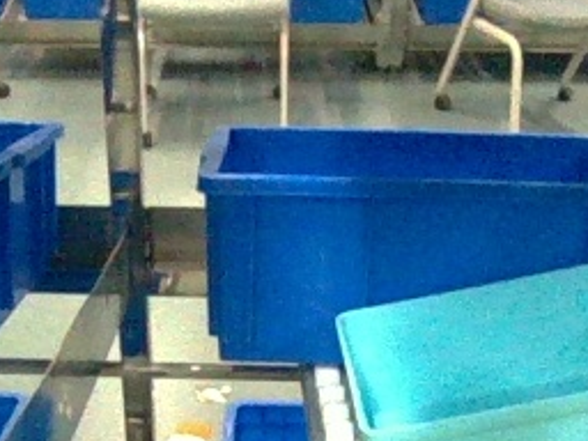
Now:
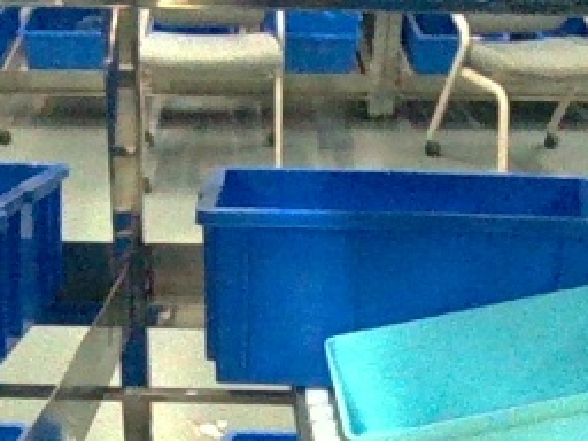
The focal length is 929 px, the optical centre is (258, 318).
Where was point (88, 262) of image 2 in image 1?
[86, 226]
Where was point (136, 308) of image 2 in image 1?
[136, 275]
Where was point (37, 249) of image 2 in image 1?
[29, 214]
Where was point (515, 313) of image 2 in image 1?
[540, 288]
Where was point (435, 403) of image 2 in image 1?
[454, 389]
